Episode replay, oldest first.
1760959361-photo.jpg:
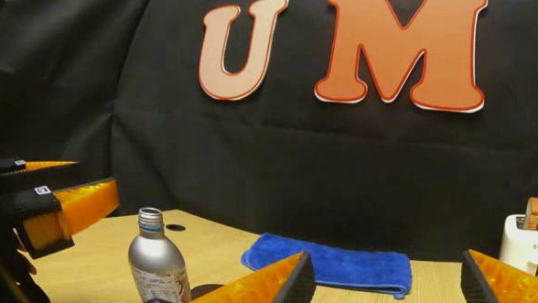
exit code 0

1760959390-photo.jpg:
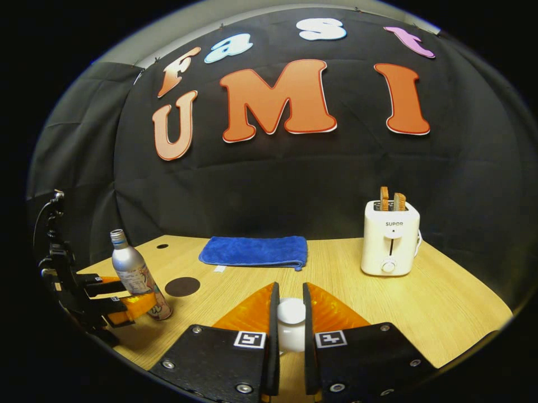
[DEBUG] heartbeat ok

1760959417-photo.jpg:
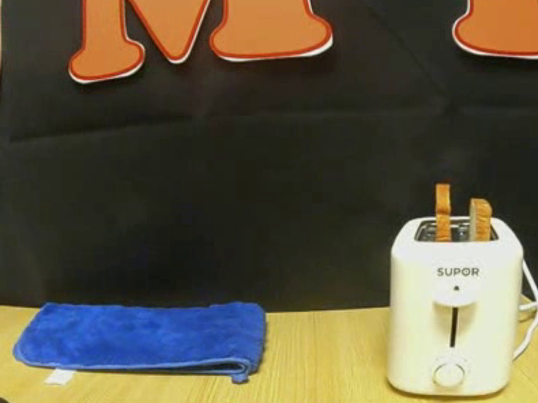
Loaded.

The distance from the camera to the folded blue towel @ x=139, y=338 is 0.524m.
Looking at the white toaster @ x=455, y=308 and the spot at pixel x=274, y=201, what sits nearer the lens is the white toaster @ x=455, y=308.
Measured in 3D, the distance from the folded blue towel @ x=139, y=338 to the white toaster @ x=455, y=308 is 0.392m.
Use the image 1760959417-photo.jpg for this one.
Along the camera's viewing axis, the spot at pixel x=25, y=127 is 0.604m out.
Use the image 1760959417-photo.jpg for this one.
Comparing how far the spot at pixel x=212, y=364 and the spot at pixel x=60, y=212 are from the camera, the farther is the spot at pixel x=60, y=212.
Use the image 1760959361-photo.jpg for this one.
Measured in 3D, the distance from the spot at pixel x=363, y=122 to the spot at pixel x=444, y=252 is 0.381m.
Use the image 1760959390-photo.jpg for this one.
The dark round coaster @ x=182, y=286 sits 0.364m from the camera.
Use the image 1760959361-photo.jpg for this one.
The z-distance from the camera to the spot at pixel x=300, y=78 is 0.665m.
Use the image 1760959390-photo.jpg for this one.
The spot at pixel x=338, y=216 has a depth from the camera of 0.550m.
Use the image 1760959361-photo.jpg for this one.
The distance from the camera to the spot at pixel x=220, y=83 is 0.799m.
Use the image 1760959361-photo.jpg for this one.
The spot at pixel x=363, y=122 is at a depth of 0.593m.
